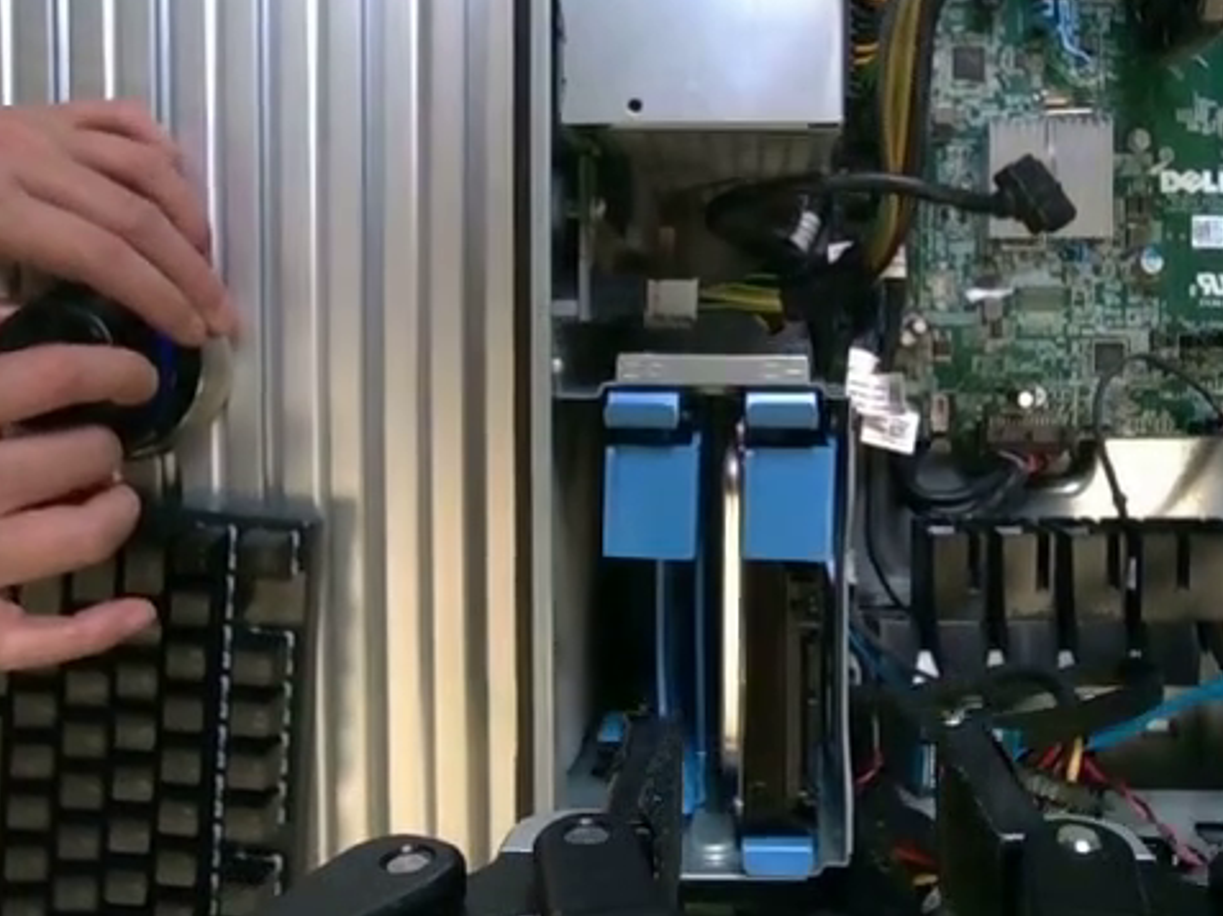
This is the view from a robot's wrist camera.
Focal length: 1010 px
(1) 5 centimetres: is the blue bracket located at (790, 460) wider than that? Write 1 for yes and 0 for no.
Solution: 0
(2) how long the blue bracket located at (790, 460) in real life
A rough figure will do. Spell it out.
Solution: four centimetres
(3) Distance of the blue bracket located at (790, 460) from the lens? A rough figure will do. Spell it out.
Solution: twenty-three centimetres
